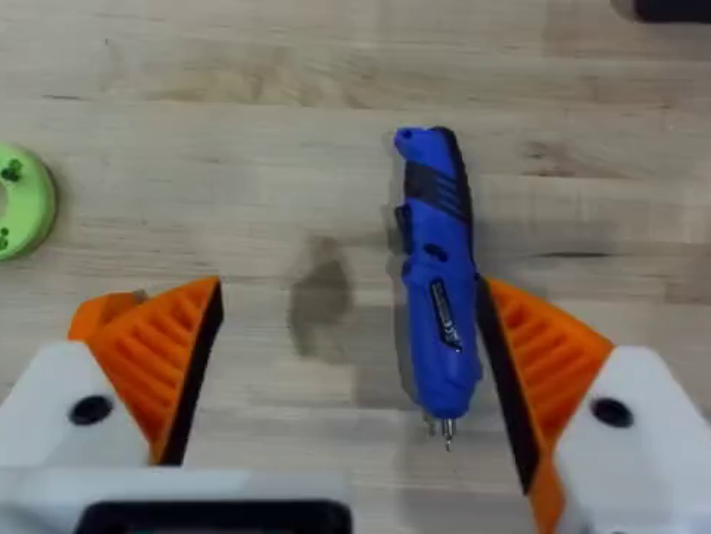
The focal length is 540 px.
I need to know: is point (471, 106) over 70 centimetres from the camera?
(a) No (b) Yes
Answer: (a) No
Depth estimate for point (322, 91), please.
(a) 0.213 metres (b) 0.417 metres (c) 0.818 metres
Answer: (b) 0.417 metres
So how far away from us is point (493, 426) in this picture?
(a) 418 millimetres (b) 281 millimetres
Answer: (a) 418 millimetres
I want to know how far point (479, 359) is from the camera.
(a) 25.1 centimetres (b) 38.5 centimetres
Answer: (b) 38.5 centimetres
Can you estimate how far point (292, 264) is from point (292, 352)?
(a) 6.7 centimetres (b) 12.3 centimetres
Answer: (a) 6.7 centimetres
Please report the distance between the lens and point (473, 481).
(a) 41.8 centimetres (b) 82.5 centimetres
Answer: (a) 41.8 centimetres
